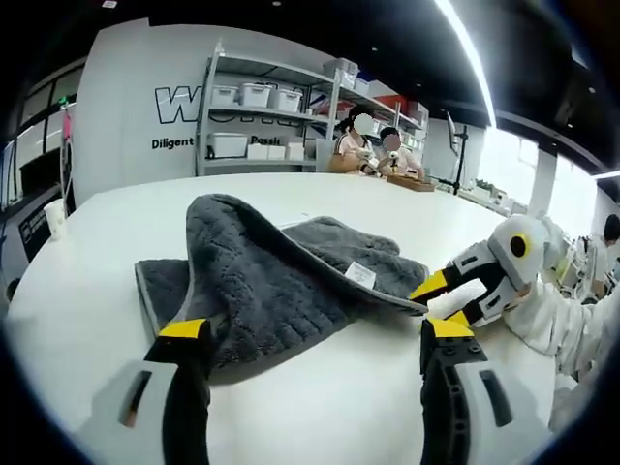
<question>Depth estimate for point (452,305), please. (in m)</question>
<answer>0.222 m</answer>
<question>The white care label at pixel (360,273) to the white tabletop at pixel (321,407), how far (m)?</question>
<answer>0.138 m</answer>
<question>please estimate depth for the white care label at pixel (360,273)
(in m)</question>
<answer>0.209 m</answer>
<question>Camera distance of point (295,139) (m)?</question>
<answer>2.581 m</answer>
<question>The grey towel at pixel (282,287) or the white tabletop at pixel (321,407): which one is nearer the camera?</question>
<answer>the white tabletop</answer>
